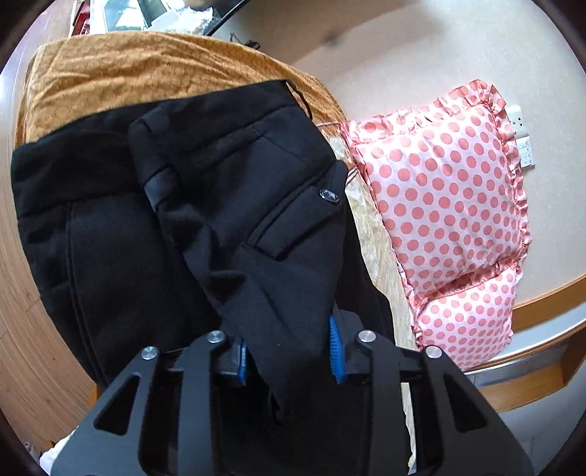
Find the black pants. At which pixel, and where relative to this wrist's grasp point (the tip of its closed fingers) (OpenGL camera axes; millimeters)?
(256, 176), offset (-20, 71, 5)

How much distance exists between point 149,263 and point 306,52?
2.215 ft

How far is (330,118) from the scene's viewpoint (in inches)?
15.41

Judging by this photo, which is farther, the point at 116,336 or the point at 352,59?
the point at 352,59

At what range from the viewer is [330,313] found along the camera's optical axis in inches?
3.80

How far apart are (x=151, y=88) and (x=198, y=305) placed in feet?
0.51

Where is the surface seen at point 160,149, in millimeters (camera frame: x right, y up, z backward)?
(-68, 46, -95)

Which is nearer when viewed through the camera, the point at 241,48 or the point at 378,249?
the point at 241,48

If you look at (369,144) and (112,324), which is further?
(369,144)

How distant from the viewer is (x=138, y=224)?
8.6 centimetres

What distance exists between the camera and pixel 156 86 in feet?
0.38

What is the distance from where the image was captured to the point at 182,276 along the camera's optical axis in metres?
0.10

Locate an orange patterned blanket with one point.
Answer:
(128, 73)

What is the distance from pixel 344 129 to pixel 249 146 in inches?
15.00

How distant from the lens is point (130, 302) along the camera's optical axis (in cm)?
7.3

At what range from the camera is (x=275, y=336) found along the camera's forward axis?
0.08 m

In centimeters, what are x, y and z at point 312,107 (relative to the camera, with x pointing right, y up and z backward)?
(3.5, 23.0, -34.3)

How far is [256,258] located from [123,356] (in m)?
0.08

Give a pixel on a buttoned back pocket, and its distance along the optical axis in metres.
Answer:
(297,220), 0.121 metres

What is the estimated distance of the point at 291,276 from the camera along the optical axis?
106 millimetres
